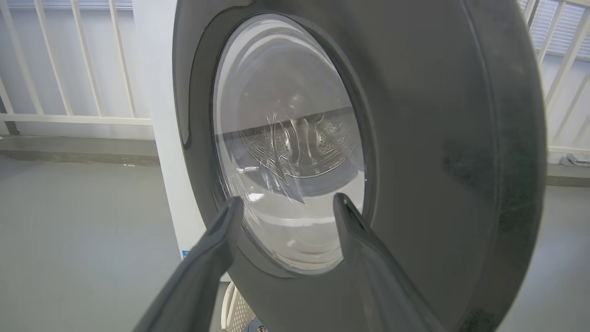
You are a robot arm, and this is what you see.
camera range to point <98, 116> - 1.197 meters
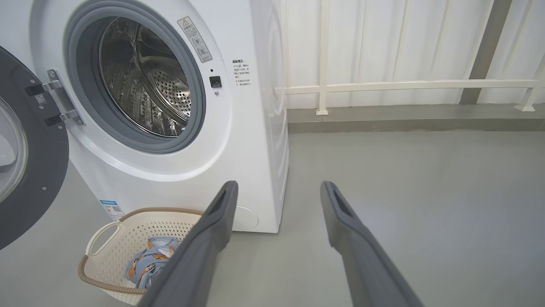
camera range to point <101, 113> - 0.505 meters
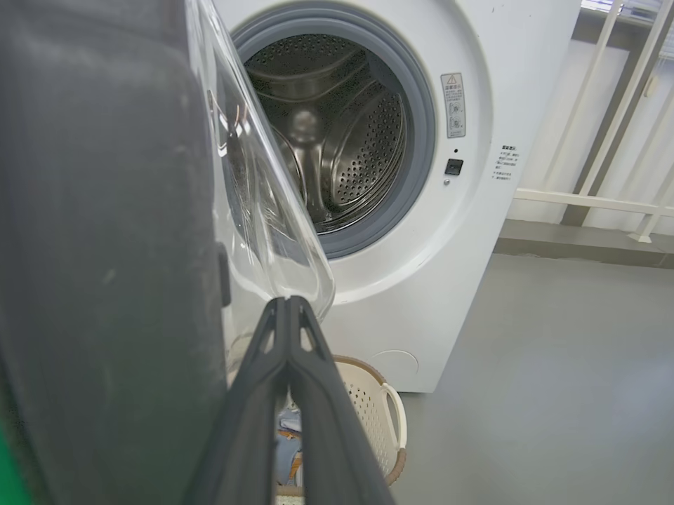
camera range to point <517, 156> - 0.481 meters
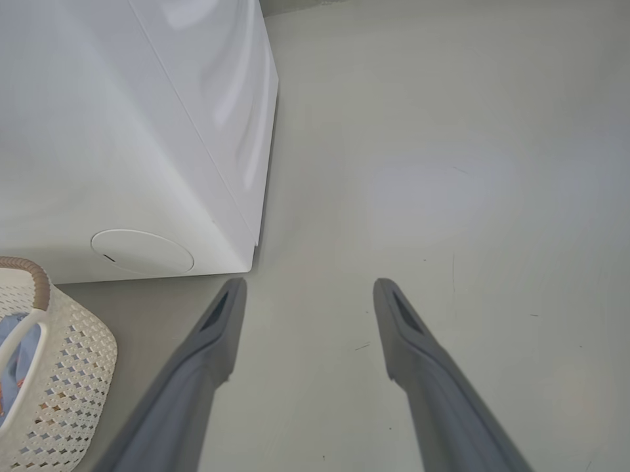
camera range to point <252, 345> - 0.351 meters
